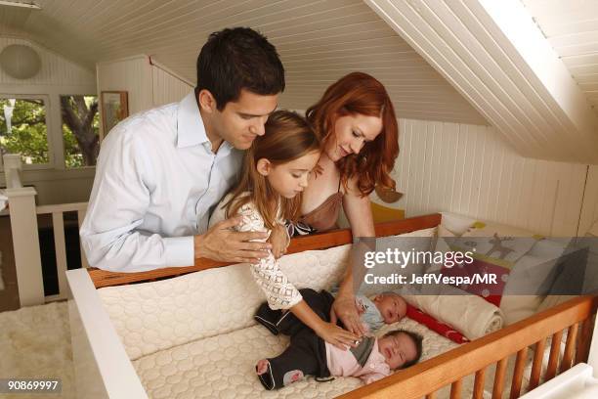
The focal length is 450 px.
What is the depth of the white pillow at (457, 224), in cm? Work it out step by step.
Endpoints: (440, 220), (476, 220)
True size: about 17.5 cm
Apparent size = 476 - 440 = 36 px
Depth = focal length * true size / apparent size = 450 * 17.5 / 36 = 218.8 cm
